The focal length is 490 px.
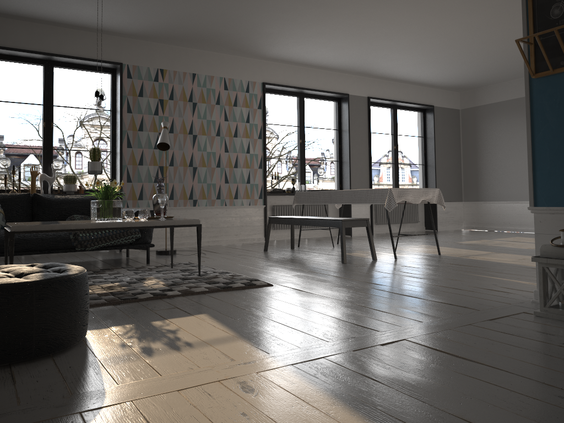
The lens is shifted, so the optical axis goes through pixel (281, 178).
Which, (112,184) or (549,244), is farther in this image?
(112,184)

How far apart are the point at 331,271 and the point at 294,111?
41.9m

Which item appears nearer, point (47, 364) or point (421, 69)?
point (47, 364)

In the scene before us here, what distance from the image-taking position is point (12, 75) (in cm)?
3351

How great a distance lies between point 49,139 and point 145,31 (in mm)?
1942

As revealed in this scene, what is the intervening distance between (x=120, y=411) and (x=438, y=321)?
1712mm

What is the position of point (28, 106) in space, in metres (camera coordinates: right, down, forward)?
(-17.64, -5.03, 33.96)

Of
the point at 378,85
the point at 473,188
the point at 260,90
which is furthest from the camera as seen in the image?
the point at 473,188

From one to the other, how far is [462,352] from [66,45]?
623 cm

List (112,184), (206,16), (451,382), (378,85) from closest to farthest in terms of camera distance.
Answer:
(451,382), (112,184), (206,16), (378,85)

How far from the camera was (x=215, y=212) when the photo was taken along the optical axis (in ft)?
24.6

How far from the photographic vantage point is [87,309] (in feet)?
7.61

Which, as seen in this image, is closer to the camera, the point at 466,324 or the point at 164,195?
the point at 466,324

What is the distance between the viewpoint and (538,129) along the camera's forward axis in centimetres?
305

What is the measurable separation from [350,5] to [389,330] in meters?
4.47

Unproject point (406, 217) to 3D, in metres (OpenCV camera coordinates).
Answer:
(2.53, 0.81, 9.92)

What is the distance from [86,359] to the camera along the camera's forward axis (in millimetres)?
2047

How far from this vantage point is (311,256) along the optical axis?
5717 millimetres

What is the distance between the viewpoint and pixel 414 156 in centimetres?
5408

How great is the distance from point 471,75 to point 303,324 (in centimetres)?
799

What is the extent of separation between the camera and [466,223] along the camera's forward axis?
10.5 m

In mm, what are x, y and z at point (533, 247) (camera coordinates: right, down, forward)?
(3363, 920, 6517)

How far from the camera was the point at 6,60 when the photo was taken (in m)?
6.28
